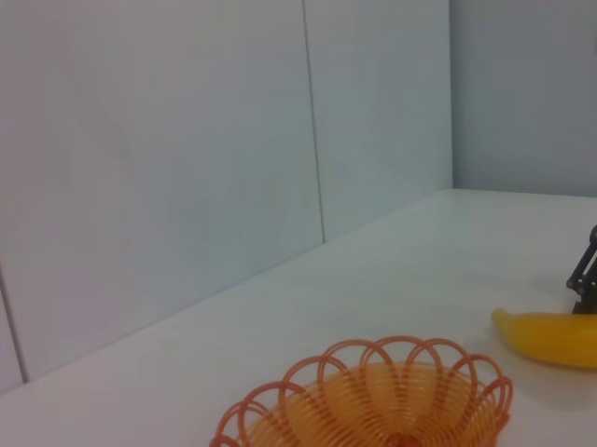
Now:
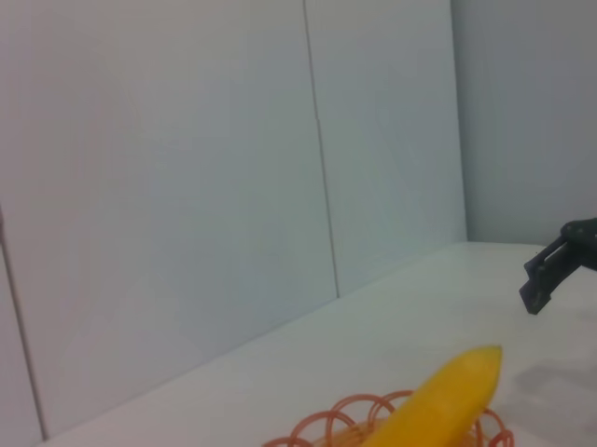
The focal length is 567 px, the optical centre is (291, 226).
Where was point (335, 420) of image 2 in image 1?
[327, 365]
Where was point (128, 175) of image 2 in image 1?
[108, 110]
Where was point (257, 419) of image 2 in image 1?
[246, 363]
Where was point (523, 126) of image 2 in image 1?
[518, 71]
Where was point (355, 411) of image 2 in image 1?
[347, 355]
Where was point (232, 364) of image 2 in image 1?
[218, 309]
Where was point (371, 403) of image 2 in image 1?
[363, 348]
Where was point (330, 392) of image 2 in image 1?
[319, 337]
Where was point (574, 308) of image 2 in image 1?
[562, 257]
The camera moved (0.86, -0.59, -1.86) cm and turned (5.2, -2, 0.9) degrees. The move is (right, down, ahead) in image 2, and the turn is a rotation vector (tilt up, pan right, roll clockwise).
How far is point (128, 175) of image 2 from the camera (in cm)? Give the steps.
Same point in image 1: (108, 110)
Lens distortion: small
Without the rotation = (108, 110) rotated by (-5.2, 2, -0.9) degrees = (131, 166)
Disparity in y = 166 - 175 = -9 px, too small to triangulate
Depth ~ 50.0 cm
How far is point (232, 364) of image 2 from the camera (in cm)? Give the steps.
Same point in image 1: (218, 309)
Lens distortion: small
Without the rotation = (218, 309) rotated by (-5.2, 2, -0.9) degrees = (239, 363)
Disparity in x = 239 - 232 = 7 px, too small to triangulate
Depth ~ 56.7 cm
